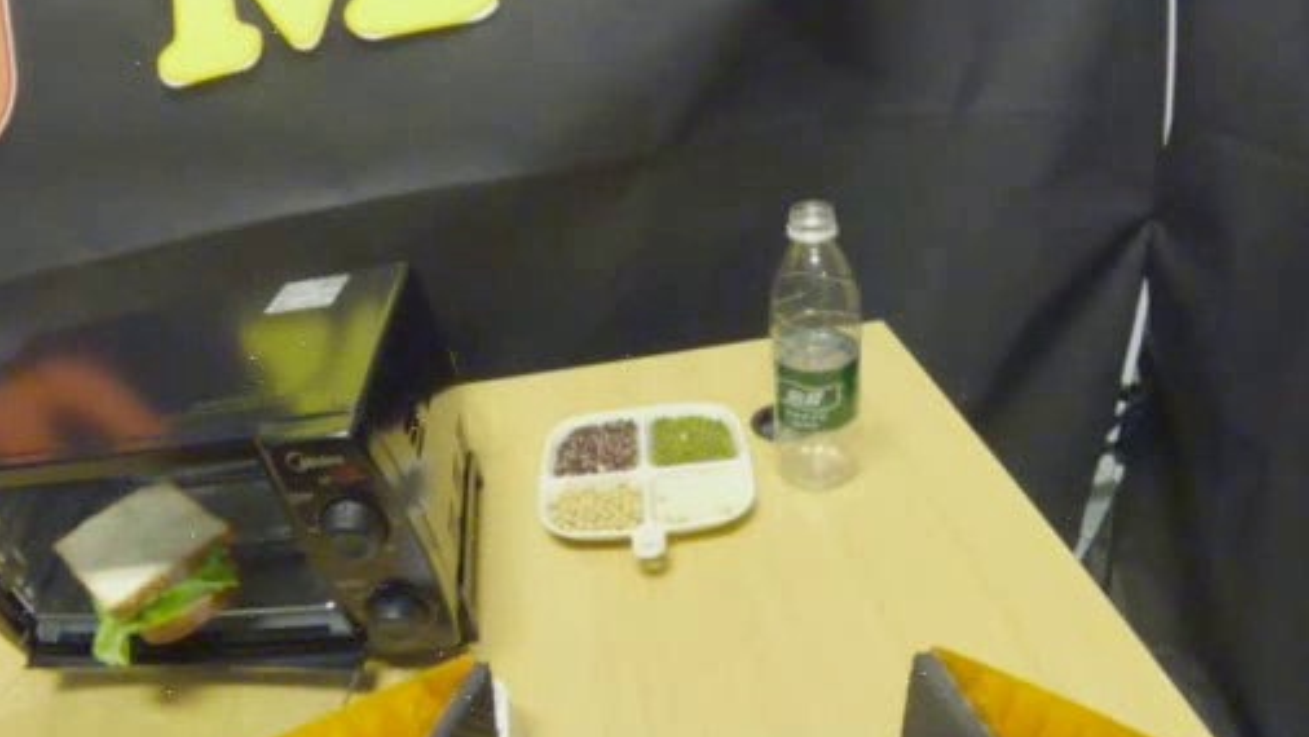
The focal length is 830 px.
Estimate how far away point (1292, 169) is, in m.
0.592
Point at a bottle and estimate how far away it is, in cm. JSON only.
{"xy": [813, 283], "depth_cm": 51.7}
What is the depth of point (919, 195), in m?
0.796
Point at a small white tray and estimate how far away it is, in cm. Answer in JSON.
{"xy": [697, 495], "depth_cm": 57.8}
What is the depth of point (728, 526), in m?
0.556
